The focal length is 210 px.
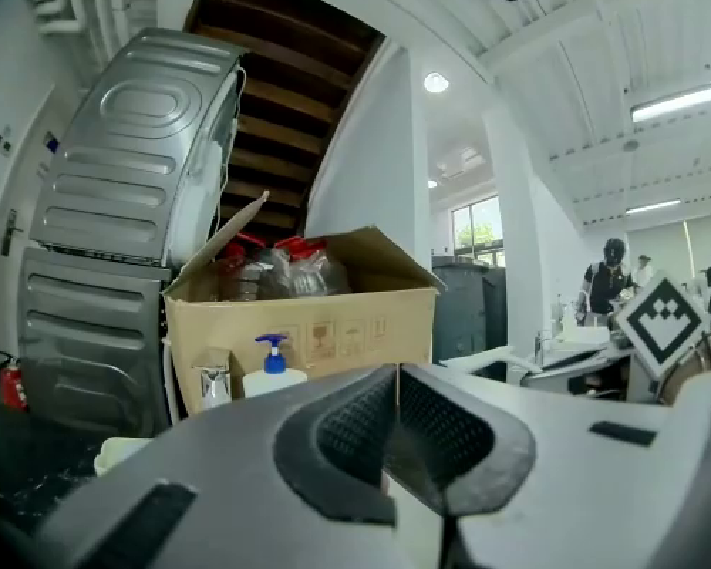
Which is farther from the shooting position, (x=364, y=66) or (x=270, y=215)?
(x=270, y=215)

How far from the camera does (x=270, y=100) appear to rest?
1160 mm

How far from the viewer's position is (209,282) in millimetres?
644

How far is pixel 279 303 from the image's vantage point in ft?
1.136

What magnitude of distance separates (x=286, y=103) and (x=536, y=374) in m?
1.864

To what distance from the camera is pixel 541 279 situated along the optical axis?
0.987 m

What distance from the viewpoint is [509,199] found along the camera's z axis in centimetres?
114.1

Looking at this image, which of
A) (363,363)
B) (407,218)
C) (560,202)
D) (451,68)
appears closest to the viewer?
(363,363)

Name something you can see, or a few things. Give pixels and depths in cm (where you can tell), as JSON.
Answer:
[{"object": "silver appliance", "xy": [121, 245]}, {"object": "red fire extinguisher", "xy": [10, 381]}, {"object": "staircase", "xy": [292, 74], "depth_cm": 106.6}]

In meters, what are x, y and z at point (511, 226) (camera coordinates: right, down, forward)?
(1.024, -0.363, 1.149)

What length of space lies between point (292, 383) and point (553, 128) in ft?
10.092

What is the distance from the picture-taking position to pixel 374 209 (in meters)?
1.086

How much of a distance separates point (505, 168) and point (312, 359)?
5.427 ft

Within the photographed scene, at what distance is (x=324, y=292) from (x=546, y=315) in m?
1.296

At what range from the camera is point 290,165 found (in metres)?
1.685

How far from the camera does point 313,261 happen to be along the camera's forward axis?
0.632 metres

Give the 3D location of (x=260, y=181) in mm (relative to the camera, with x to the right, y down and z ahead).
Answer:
(-891, -909, 1781)

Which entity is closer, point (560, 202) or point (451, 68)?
point (451, 68)
